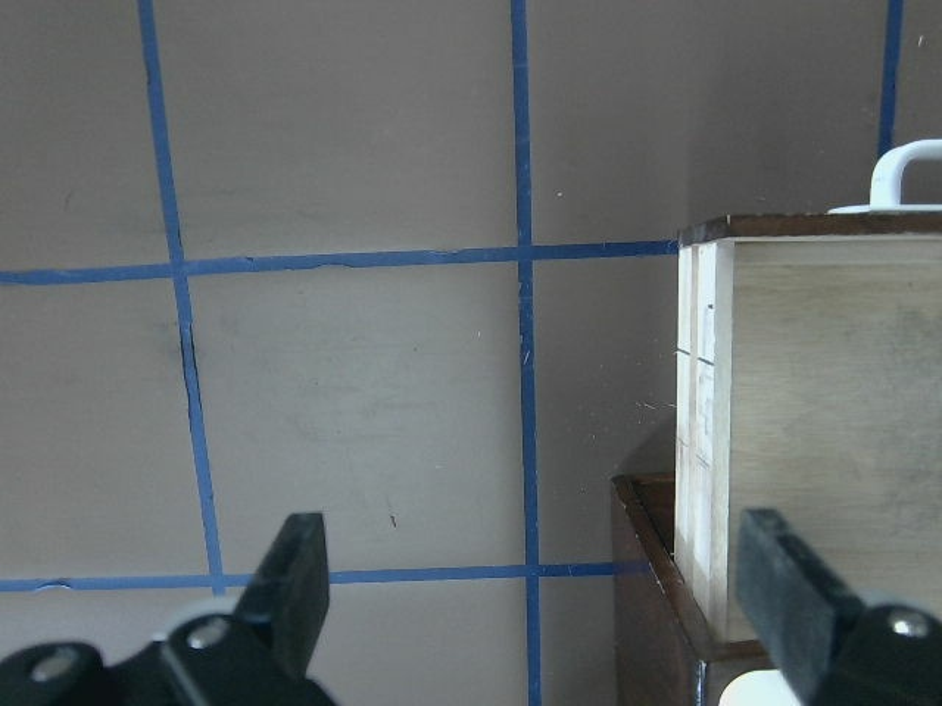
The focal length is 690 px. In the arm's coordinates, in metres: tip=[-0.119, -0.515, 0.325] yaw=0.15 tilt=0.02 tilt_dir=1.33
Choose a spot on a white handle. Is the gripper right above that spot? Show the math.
White handle: at (888, 172)
Where the gripper would land: (506, 319)
Error right in the picture ~ 0.175 m
Error up in the picture ~ 0.087 m
Picture right, in the arm's axes = (cos(yaw), sin(yaw)) = (cos(0.15), sin(0.15)) = (0.989, 0.149)
Picture up, in the arm's axes = (-sin(yaw), cos(yaw)) = (-0.149, 0.989)
Move = error right * picture right + error up * picture up = 0.175 * (0.989, 0.149) + 0.087 * (-0.149, 0.989) = (0.160, 0.112) m
Goal = tip + move = (-0.119, -0.515) + (0.160, 0.112) = (0.041, -0.403) m
Distance to move = sqrt(0.160**2 + 0.112**2) = 0.195 m
Lined up (within 0.02 m)? 0.195 >= 0.02, so no
